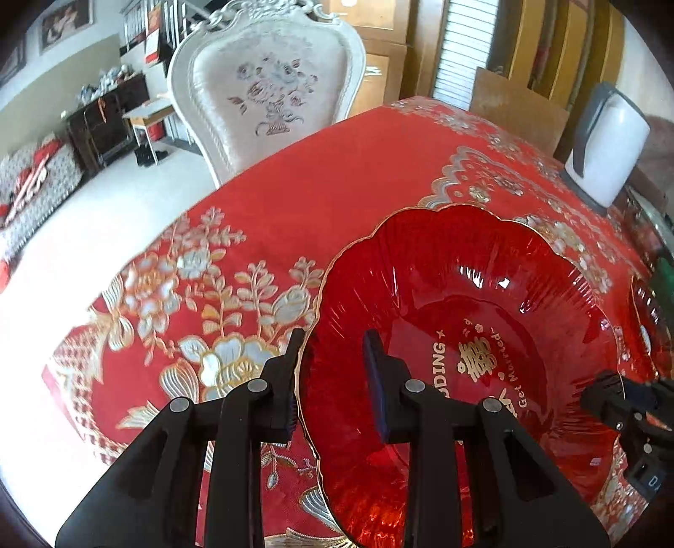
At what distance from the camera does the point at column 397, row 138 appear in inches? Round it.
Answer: roughly 12 inches
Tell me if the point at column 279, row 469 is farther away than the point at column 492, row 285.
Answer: no
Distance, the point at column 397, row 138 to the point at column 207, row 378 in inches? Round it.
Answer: roughly 13 inches
